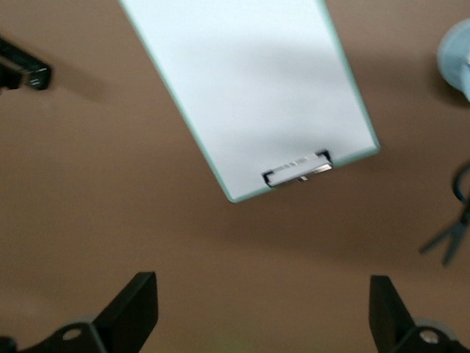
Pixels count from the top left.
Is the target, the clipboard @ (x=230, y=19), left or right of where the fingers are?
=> It's left for the clipboard @ (x=230, y=19).
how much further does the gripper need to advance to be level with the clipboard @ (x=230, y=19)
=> 29.2cm along the approach axis.
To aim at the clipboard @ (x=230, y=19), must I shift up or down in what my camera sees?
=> Up.
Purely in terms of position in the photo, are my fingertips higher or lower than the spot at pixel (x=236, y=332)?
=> The fingertips are higher in the photo.
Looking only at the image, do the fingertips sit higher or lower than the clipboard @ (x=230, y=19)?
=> The fingertips are lower in the image.
